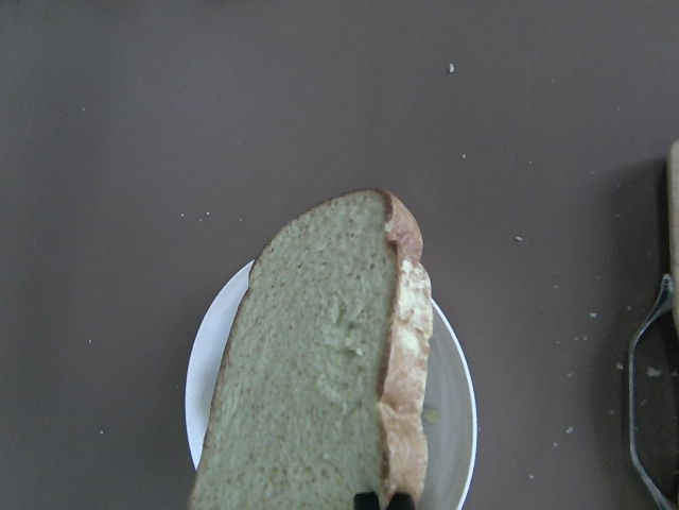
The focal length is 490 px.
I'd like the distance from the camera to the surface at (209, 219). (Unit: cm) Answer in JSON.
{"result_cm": 38.4}

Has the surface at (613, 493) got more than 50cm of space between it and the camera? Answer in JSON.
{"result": false}

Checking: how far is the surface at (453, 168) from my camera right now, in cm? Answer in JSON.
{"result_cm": 29.1}

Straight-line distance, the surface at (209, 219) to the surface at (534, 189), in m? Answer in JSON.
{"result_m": 0.239}

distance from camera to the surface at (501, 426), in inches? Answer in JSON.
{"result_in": 10.2}

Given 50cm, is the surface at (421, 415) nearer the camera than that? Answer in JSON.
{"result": true}

